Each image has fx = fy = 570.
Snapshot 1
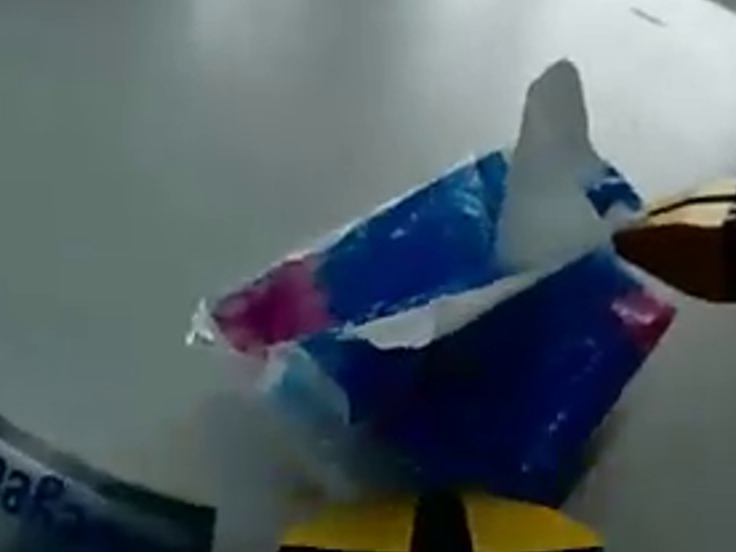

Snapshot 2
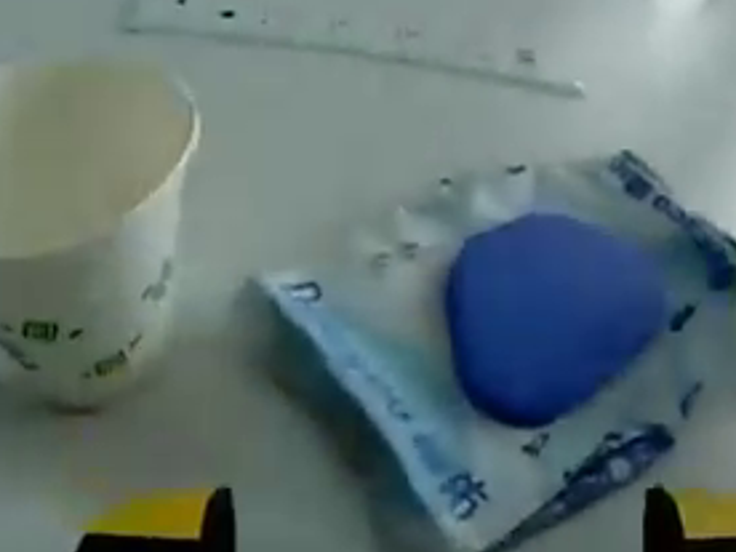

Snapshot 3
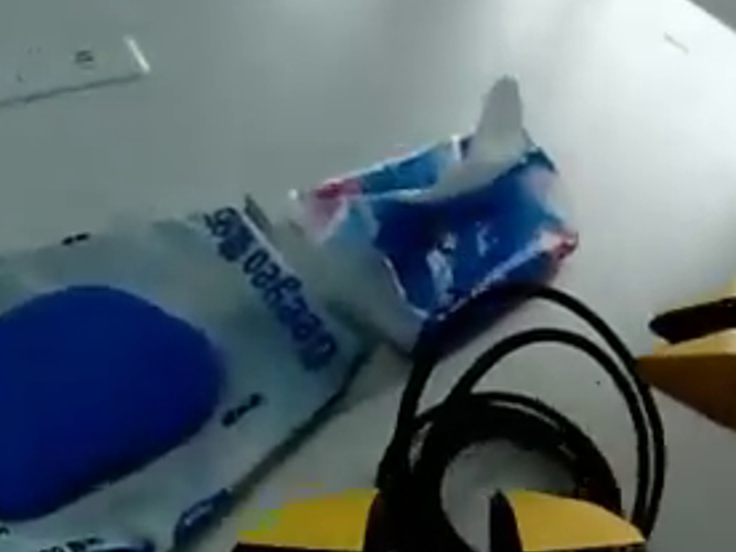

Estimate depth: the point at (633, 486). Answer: approx. 0.220 m
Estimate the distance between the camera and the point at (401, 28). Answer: approx. 0.469 m
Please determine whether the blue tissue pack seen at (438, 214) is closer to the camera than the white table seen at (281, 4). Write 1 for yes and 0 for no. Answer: 1
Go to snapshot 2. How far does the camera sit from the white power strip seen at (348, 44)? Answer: approx. 0.315 m
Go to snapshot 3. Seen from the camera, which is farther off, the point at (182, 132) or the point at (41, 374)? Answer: the point at (182, 132)
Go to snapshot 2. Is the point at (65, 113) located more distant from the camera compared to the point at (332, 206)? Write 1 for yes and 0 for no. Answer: 0
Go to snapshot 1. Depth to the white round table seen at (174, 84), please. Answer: approx. 0.326 m
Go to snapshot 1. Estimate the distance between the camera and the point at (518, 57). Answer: approx. 0.416 m
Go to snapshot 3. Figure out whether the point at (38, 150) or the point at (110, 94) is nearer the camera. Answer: the point at (38, 150)
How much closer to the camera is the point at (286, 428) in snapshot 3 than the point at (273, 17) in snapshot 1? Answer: 0.223 m
